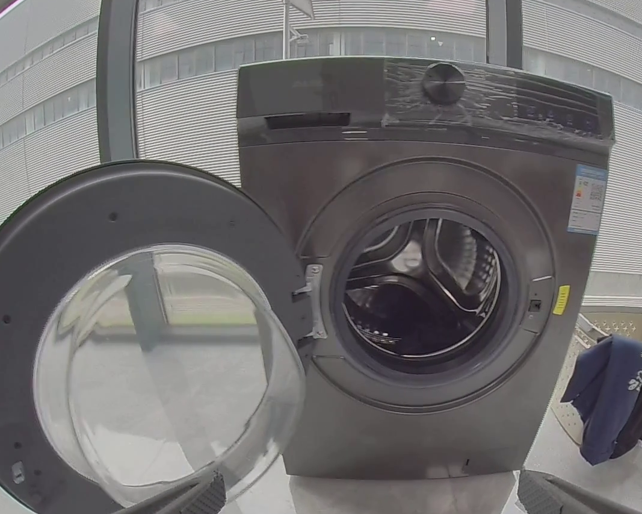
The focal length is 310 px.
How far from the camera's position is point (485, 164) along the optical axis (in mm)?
419

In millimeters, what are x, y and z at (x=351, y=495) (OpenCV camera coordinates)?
(55, 541, 582)

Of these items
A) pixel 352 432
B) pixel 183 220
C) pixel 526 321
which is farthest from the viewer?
pixel 352 432

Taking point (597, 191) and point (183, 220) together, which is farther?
point (597, 191)

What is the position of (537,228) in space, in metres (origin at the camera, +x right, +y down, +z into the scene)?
(0.338, -0.058, 0.431)

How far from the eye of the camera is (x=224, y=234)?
0.360m

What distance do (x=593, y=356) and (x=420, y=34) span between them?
3.858ft

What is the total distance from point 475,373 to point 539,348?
0.434 ft

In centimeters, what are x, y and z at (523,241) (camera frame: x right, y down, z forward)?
(32.2, -3.6, 44.3)

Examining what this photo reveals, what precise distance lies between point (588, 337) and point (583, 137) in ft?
1.737

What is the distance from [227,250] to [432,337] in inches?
18.46

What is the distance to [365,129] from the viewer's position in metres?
0.433

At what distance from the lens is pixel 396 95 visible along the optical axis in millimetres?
411

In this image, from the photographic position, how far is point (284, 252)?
428 millimetres

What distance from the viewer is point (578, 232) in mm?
415

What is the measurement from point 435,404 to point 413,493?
257 mm

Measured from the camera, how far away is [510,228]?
17.47 inches

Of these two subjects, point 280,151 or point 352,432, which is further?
point 352,432

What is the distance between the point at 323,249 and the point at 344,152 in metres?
0.150

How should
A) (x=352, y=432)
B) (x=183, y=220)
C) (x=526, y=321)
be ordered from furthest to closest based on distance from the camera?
(x=352, y=432)
(x=526, y=321)
(x=183, y=220)

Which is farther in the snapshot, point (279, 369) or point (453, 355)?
point (453, 355)

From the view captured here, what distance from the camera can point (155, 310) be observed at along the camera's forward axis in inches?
12.25

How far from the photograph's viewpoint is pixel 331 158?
453mm
